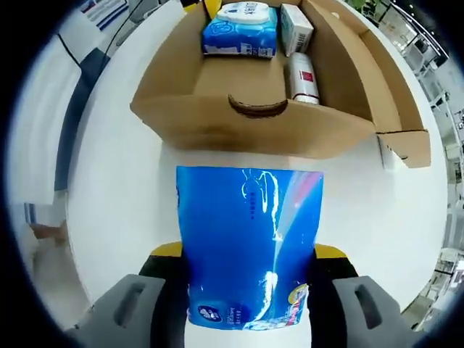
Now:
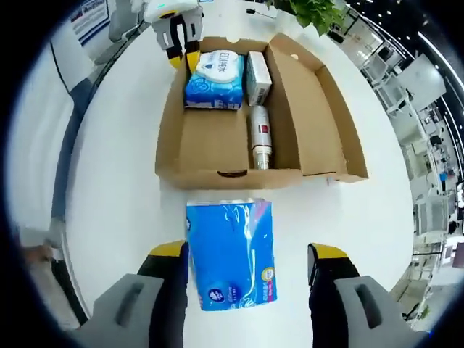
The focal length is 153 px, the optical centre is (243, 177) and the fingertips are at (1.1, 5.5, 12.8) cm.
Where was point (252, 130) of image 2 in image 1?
[292, 79]
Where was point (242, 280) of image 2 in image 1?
[253, 301]
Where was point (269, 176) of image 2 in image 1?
[322, 121]
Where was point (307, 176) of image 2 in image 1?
[383, 136]
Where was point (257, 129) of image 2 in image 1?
[297, 75]
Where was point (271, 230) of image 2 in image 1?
[318, 220]
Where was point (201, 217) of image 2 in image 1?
[199, 183]
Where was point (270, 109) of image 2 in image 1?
[314, 58]
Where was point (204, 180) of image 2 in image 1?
[212, 129]
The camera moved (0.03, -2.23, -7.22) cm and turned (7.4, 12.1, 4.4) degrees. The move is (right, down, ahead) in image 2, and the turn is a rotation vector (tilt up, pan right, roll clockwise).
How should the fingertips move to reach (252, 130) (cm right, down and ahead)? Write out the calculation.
In image 1: (292, 79)
Lens distortion: too large to triangulate
Depth by eye ≈ 23.7 cm
Right of the camera ≈ 1.6 cm
Down from the camera ≈ -7.5 cm
From the fingertips = (right, down, depth) - fingertips = (1.6, -7.5, 23.7) - (1.1, 5.5, 12.8) = (0.5, -13.0, 10.9) cm
If I closed now, would that point be between the fingertips? no
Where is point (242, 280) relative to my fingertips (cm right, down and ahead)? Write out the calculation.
In image 1: (253, 301)
Lens distortion: significant, but it mostly cancels in the depth
Without the rotation = (253, 301) rotated by (-7.4, -12.1, -4.4) degrees = (231, 338)
Disparity in y = 338 - 280 = 58 px
Pixels from centre = 338 - 177 = 161 px
Depth = (focal length × move down - pixels from centre × move ahead) / disparity = (153 × (-2.23) - 161 × (-7.22)) / 58 = (-341.19 - (-1162.42)) / 58 = 821.23 / 58 = 14.2 cm
Right of the camera ≈ -0.1 cm
Down from the camera ≈ 11.6 cm
From the fingertips = (right, down, depth) - fingertips = (-0.1, 11.6, 14.2) - (1.1, 5.5, 12.8) = (-1.2, 6.1, 1.4) cm
If I closed now, would that point be between the fingertips? no
